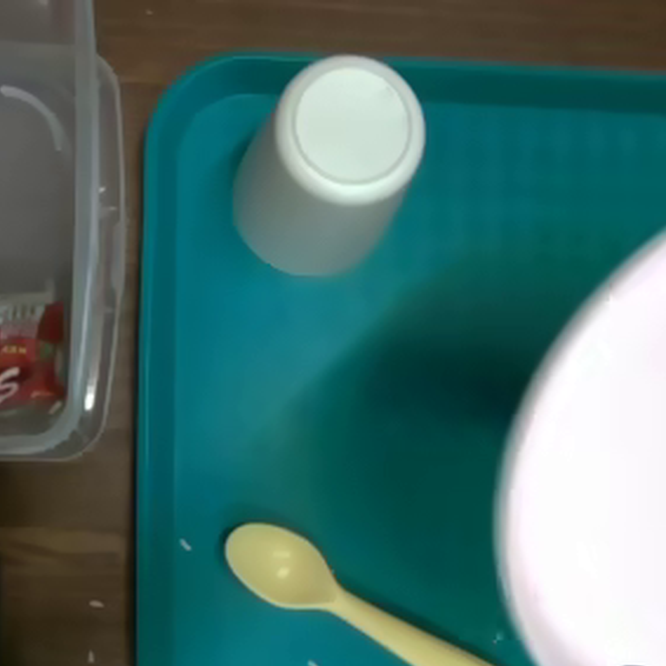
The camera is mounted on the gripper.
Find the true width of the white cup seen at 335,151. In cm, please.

About 5.8 centimetres, judging by the image.

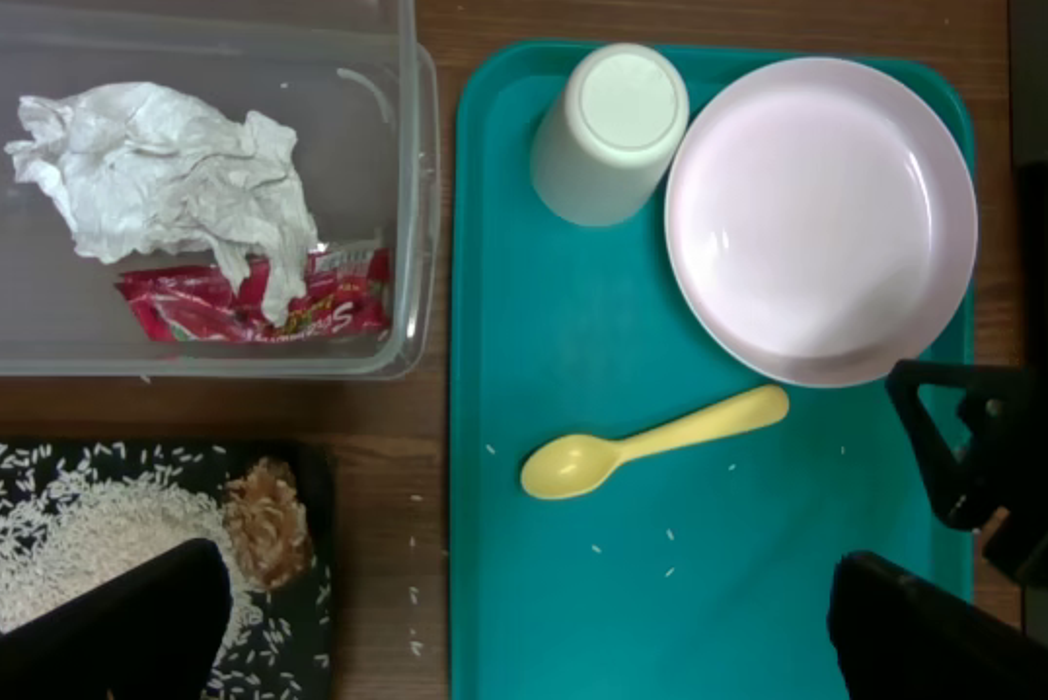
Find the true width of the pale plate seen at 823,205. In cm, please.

About 18.5 centimetres, judging by the image.

